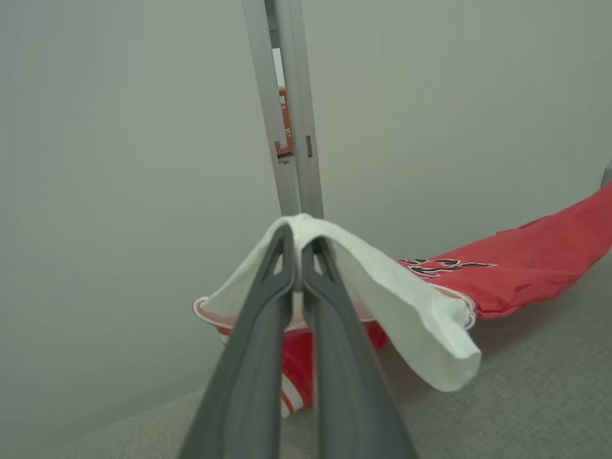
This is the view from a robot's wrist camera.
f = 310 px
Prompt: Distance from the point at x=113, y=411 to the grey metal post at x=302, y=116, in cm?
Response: 60.8 centimetres

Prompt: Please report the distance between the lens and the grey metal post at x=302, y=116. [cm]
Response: 48.2 centimetres

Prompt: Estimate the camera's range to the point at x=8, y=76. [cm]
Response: 32.2 centimetres

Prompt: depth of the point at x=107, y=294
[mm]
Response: 457 millimetres

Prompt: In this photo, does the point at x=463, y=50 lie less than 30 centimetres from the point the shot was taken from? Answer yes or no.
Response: no

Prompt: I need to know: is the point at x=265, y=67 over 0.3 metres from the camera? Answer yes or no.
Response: yes

